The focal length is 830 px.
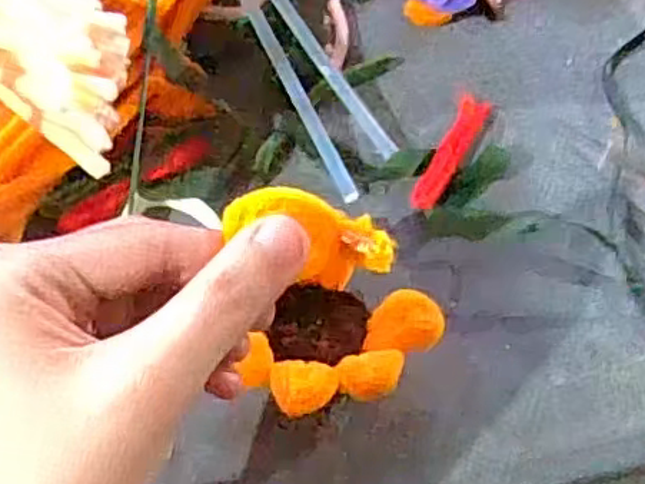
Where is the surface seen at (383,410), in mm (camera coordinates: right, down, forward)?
(23, 63, 313)

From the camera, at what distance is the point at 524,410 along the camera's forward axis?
12.25 inches

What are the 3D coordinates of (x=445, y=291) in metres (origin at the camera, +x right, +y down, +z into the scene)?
(0.050, 0.020, 0.339)

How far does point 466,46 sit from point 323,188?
11.9cm

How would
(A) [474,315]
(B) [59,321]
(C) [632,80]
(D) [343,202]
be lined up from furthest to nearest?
(C) [632,80]
(D) [343,202]
(A) [474,315]
(B) [59,321]

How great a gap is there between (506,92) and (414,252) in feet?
0.372

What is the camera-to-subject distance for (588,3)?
449mm

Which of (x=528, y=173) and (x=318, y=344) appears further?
(x=528, y=173)

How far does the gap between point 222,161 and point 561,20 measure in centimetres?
20.1

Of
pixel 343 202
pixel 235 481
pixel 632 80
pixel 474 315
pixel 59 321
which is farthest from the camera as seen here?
pixel 632 80

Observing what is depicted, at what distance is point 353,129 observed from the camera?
39.2 centimetres

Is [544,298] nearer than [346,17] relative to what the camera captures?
Yes

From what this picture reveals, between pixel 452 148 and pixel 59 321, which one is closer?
pixel 59 321

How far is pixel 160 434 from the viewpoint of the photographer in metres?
0.193

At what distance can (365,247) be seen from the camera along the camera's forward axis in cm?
23.5

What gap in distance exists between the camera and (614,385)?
31.7 cm

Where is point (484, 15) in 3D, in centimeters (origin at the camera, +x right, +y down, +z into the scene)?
(8.6, -12.1, 44.1)

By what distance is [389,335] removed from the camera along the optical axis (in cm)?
30.2

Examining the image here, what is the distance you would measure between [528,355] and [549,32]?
0.639ft

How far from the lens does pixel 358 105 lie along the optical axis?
0.394 m

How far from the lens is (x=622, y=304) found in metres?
0.335

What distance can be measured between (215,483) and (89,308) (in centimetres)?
10.8

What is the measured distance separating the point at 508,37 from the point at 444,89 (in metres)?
0.053
